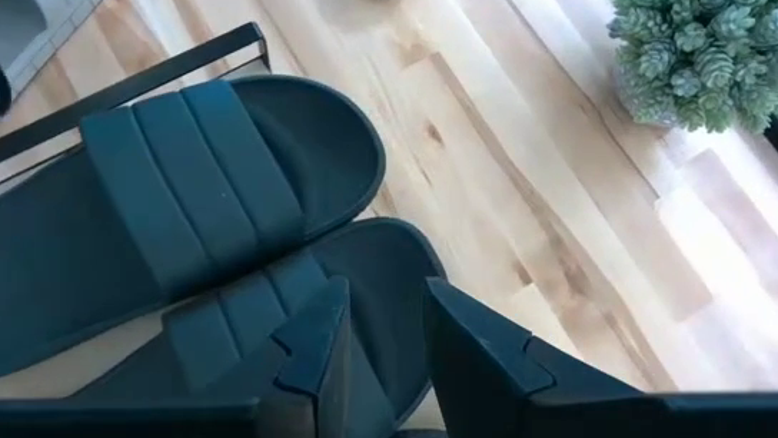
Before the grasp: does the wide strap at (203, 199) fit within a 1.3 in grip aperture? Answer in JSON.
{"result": false}
